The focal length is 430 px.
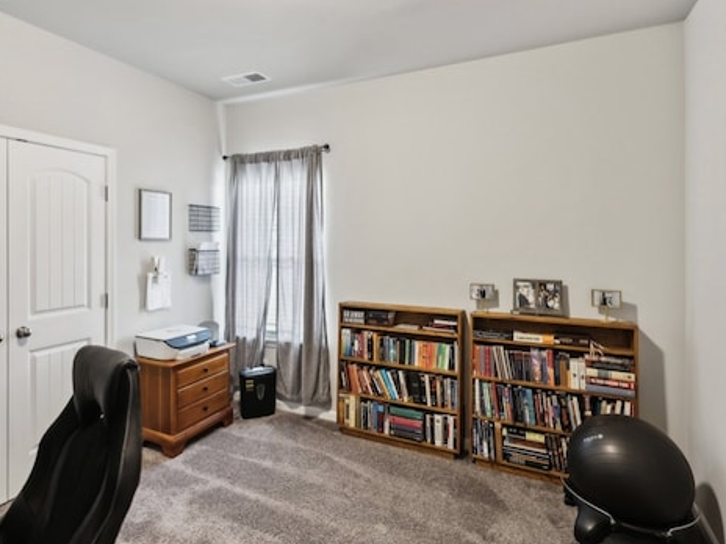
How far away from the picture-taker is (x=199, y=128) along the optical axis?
12.3ft

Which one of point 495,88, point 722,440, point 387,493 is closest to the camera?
point 722,440

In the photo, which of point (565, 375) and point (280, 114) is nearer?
point (565, 375)

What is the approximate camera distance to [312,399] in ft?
12.1

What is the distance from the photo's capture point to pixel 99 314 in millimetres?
2871

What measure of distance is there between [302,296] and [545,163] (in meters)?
2.12

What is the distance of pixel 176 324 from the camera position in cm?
355

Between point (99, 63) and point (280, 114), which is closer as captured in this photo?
point (99, 63)

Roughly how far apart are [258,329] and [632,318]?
2819 millimetres

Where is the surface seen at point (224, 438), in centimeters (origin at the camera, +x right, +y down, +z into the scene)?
(-107, 127, 323)

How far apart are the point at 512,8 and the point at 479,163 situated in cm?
101

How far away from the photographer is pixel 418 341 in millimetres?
3221

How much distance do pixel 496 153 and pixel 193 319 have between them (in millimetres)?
2864

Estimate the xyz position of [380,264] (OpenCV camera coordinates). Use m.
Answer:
(0.13, -0.06, 3.53)

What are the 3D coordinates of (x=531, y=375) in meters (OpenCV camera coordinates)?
(1.07, 0.67, 2.91)

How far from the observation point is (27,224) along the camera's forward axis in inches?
94.0

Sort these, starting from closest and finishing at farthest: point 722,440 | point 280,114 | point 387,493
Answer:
point 722,440, point 387,493, point 280,114

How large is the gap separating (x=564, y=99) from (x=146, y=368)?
3.48m

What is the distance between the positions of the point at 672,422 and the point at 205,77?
4.05 m

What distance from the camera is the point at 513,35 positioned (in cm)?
282

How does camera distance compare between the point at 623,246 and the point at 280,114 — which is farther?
the point at 280,114

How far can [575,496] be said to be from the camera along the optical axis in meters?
2.28

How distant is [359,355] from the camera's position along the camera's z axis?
338cm
